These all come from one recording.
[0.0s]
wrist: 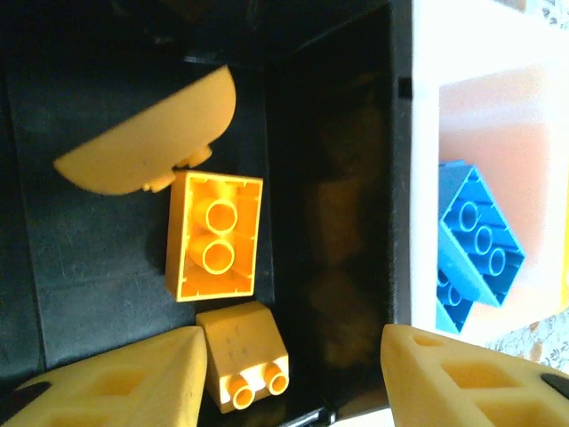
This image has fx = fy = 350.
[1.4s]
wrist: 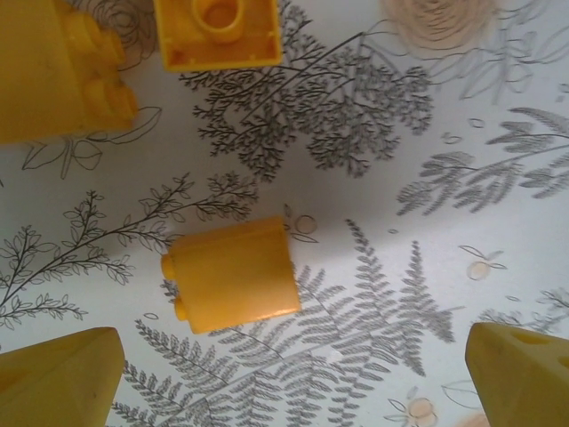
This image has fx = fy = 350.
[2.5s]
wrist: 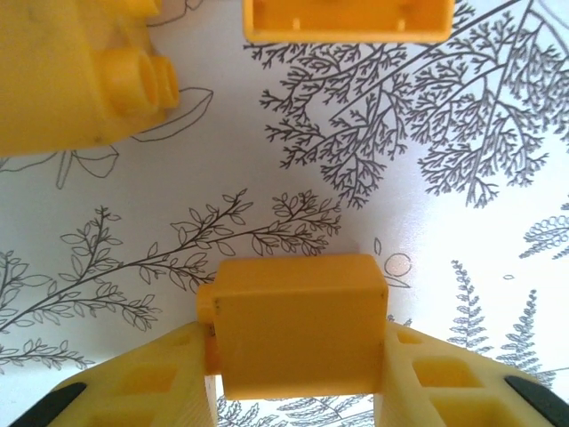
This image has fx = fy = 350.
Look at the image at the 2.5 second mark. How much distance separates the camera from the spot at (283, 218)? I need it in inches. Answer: 3.4 inches.
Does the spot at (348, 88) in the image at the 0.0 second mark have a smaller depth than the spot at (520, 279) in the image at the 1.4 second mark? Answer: Yes.
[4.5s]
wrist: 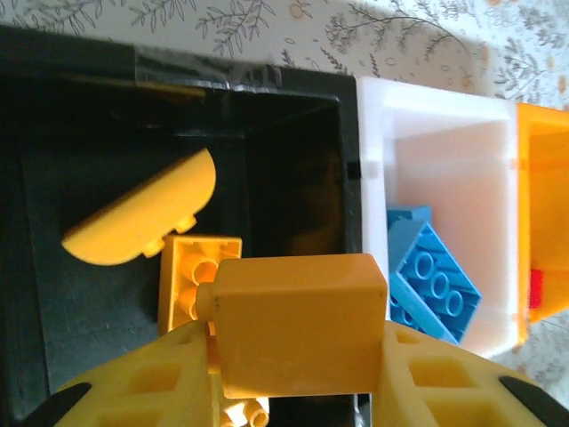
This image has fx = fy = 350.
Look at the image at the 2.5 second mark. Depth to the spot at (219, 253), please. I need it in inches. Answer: 3.4 inches.
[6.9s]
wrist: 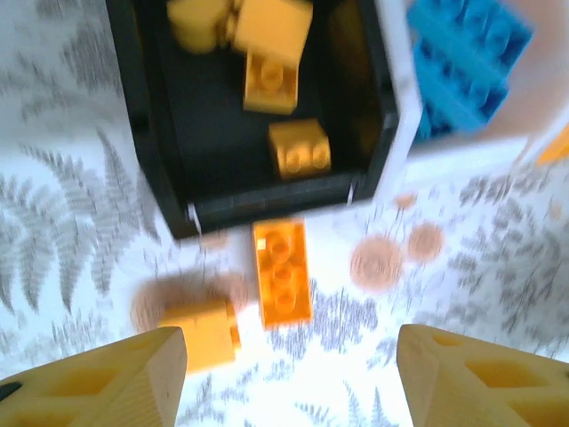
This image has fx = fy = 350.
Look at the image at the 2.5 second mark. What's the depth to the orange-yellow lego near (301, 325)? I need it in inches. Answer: 3.0 inches.
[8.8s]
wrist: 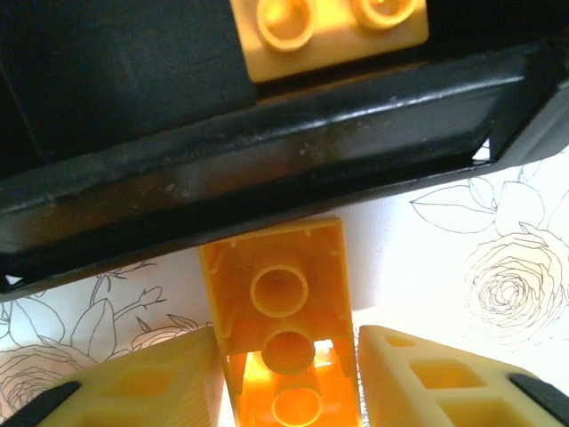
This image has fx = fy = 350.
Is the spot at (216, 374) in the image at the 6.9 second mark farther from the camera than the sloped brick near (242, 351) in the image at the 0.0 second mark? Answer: Yes.
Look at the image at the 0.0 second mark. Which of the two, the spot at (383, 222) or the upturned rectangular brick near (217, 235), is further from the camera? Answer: The upturned rectangular brick near (217, 235).
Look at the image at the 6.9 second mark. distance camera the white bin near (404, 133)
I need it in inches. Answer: 6.9 inches.
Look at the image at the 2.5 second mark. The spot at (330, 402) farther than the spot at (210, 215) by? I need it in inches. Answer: 1.0 inches.
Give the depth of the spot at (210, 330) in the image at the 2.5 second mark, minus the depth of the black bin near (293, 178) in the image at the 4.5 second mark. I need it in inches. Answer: -2.6 inches.
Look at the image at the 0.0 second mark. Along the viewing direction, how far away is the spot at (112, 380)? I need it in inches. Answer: 2.8 inches.
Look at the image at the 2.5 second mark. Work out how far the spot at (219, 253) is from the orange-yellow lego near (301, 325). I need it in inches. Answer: 1.1 inches.
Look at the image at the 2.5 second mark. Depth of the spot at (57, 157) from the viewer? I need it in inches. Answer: 3.0 inches.
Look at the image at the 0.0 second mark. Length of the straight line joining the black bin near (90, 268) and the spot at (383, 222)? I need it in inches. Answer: 4.3 inches.
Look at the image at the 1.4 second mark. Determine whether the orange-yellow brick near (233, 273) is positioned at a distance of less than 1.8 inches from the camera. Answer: No.
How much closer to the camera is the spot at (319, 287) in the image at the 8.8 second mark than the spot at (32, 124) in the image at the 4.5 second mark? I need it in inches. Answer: 1.8 inches.
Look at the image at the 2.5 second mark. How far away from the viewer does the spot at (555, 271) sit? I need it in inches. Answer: 3.9 inches.
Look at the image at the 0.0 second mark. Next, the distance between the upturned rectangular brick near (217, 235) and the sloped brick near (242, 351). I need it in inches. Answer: 1.9 inches.
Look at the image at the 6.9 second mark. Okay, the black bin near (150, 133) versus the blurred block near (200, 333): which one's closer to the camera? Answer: The black bin.
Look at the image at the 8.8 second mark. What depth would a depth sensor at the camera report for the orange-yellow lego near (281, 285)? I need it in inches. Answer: 3.4 inches.
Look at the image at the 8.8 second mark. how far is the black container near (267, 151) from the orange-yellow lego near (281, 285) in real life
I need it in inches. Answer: 1.7 inches.
